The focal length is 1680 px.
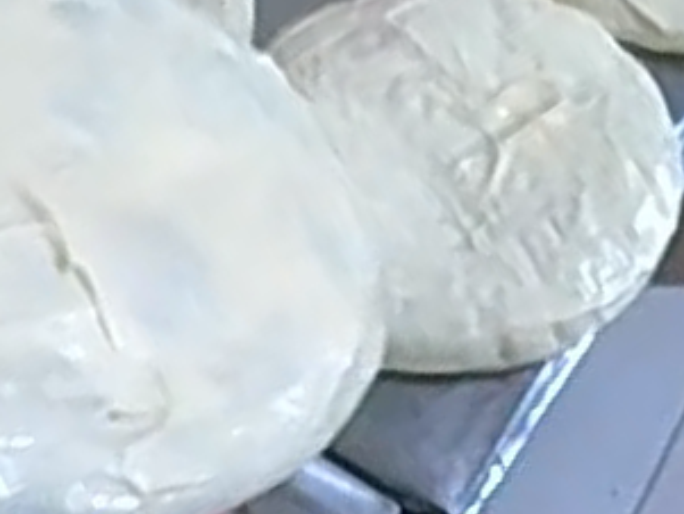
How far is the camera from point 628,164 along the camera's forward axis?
72.2 cm

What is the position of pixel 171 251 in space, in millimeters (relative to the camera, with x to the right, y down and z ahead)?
(-38, -1, 379)

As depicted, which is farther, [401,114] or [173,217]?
[401,114]

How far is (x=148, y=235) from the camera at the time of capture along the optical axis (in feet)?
1.247

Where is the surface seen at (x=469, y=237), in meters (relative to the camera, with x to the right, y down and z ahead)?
(0.053, -0.008, 0.704)

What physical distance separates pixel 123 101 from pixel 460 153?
1.093 ft

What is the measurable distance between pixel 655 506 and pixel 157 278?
44.45 inches

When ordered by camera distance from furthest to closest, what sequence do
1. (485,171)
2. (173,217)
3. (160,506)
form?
(485,171), (173,217), (160,506)

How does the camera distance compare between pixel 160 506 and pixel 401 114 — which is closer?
pixel 160 506

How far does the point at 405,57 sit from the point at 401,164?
0.058 metres

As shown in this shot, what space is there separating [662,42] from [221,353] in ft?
1.500

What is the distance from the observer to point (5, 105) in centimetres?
39.5

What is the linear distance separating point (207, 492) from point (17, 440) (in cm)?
4.0

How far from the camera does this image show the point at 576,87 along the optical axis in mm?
747

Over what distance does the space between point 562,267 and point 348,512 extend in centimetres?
14.5

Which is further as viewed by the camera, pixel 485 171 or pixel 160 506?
pixel 485 171

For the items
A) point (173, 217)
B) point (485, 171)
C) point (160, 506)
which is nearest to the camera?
point (160, 506)

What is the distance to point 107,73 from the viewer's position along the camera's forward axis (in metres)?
0.417

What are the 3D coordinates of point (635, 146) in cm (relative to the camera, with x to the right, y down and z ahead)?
(12.8, -4.8, 72.7)

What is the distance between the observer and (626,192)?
2.350 ft

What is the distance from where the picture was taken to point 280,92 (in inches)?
17.47

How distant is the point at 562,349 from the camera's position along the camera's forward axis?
0.695m

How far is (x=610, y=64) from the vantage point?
757mm
